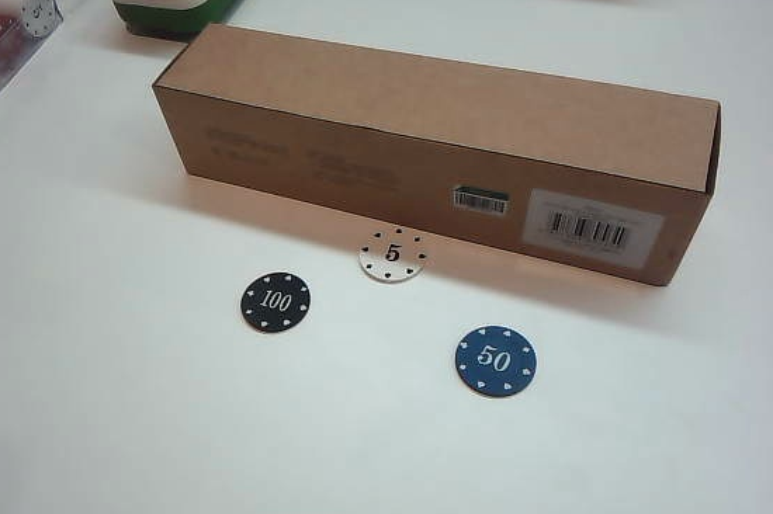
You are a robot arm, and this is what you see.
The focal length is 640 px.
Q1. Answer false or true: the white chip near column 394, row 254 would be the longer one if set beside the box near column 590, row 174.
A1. false

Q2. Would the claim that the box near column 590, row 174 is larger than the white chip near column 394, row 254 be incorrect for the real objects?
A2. no

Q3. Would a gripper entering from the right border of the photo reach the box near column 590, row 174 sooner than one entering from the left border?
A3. yes

